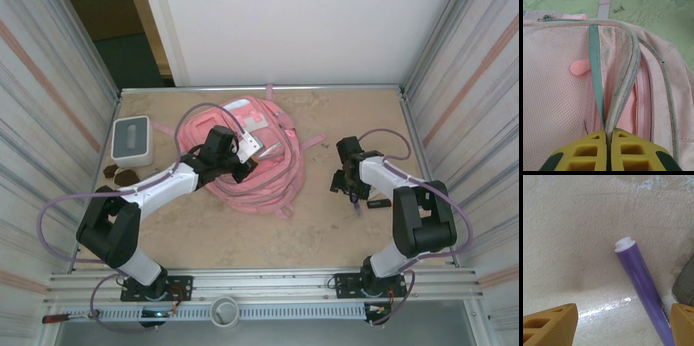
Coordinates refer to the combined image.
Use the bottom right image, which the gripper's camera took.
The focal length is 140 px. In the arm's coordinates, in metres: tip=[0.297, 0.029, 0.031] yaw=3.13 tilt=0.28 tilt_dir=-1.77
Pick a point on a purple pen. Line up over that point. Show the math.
Purple pen: at (642, 278)
Spot straight below the gripper: (624, 299)
Error right in the image ≈ 0.012 m
Error up in the image ≈ 0.022 m
Image right, in the arm's axes = (cos(yaw), sin(yaw)) = (cos(3.13), sin(3.13)) = (-1.000, 0.012)
Image up, in the arm's axes = (-sin(yaw), cos(yaw)) = (-0.012, -1.000)
Move = error right × image right + error up × image up = 0.012 × (-1.000, 0.012) + 0.022 × (-0.012, -1.000) = (-0.012, -0.022) m
New position = tip + move = (0.297, 0.029) + (-0.012, -0.022) = (0.285, 0.007) m
Distance to move = √((-0.012)² + (-0.022)²) = 0.025 m
Already lined up (within 0.02 m)? 0.025 ≥ 0.02, so no
